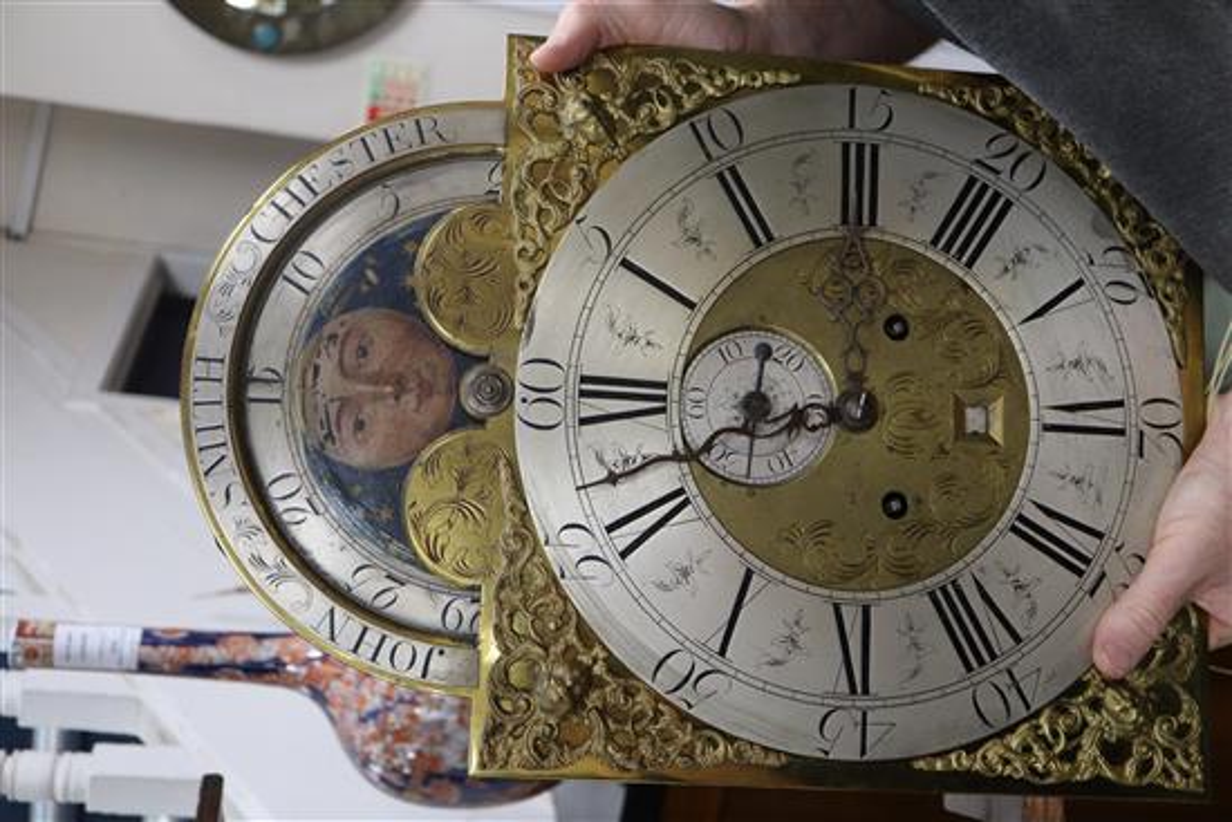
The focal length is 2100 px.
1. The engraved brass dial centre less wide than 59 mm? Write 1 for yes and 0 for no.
0
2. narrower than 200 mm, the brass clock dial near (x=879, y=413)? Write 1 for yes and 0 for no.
0
